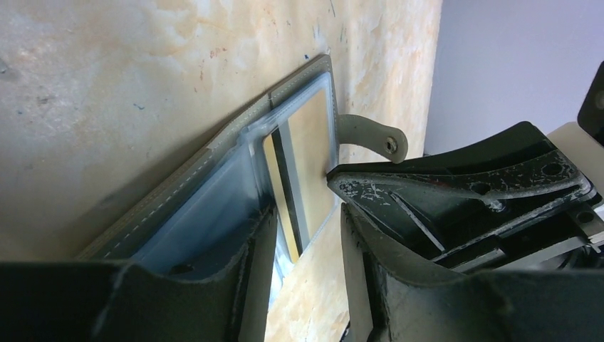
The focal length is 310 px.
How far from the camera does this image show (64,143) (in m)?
0.073

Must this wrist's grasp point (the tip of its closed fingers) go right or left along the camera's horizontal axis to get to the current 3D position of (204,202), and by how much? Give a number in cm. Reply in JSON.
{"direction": "left", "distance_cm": 3.7}

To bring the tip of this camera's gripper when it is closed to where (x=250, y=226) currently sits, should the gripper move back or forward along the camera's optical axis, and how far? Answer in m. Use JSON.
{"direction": "back", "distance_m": 0.038}

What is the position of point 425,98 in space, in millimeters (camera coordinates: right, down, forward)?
(189, -115, 488)

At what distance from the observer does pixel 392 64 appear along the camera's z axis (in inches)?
11.58

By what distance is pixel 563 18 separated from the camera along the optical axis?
1.491ft

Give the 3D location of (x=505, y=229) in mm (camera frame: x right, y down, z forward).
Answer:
(107, 31, 164)

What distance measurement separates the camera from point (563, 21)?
45.6cm

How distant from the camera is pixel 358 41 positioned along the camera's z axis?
0.213m

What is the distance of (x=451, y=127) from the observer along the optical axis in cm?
61.8

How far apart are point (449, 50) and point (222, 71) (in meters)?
0.553

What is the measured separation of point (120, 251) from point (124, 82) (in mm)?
47

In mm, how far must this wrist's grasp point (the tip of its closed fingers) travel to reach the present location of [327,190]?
55

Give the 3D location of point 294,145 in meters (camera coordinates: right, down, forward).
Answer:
(-0.006, -0.013, 0.154)

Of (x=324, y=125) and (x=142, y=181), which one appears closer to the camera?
(x=142, y=181)

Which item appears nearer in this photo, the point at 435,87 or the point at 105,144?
the point at 105,144

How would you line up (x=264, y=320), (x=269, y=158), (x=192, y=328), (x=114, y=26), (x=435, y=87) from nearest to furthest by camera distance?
(x=192, y=328)
(x=114, y=26)
(x=264, y=320)
(x=269, y=158)
(x=435, y=87)

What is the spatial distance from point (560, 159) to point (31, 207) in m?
0.207

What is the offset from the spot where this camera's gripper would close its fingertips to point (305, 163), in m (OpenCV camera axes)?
(-0.001, -0.023, 0.019)

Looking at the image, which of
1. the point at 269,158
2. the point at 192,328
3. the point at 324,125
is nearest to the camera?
the point at 192,328

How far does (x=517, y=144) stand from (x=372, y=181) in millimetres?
84

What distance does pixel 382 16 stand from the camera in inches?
9.60

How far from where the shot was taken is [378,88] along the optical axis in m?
0.272

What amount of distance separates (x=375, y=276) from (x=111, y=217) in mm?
74

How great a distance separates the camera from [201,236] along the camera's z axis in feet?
0.367

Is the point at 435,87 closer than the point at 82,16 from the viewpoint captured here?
No

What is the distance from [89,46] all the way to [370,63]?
0.672 feet
